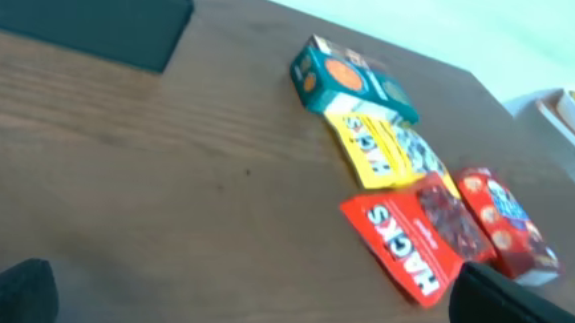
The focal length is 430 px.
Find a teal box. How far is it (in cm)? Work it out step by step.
Position in the image: (343, 81)
Endpoints: (291, 63), (417, 117)
Span in pixels = sqrt((417 - 291)^2 + (117 - 63)^2) = 137 px
Physical span ≈ 18.0 cm
Distance from the camera = focal length * physical span / span in pixels = 430 * 18.0 / 137 = 56.5 cm
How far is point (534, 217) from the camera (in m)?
0.633
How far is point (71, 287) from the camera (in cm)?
24.1
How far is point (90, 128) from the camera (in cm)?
32.9
